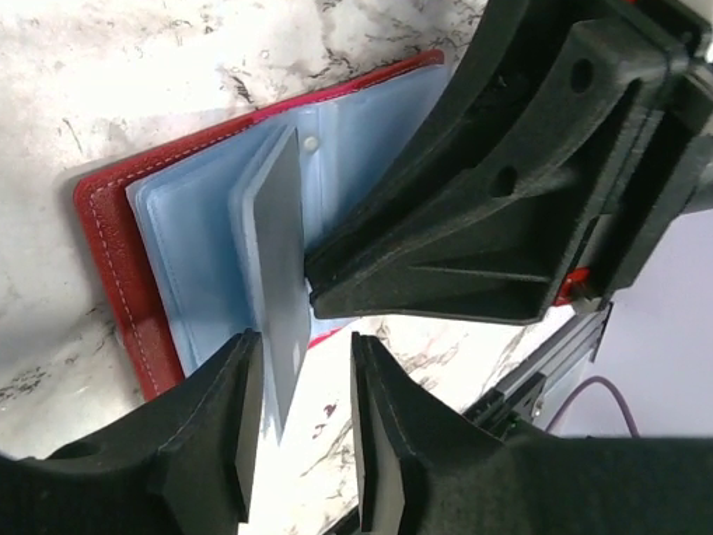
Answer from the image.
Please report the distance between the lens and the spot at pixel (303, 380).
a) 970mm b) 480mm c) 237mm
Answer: c
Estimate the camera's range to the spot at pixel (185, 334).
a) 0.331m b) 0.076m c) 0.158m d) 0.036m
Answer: c
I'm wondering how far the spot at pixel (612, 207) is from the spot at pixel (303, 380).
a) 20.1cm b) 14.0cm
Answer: b
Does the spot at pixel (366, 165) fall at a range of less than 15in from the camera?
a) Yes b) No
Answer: a
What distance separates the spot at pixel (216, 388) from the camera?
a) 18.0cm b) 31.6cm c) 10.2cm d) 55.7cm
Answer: c
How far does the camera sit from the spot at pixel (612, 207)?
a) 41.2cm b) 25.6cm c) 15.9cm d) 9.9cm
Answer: c
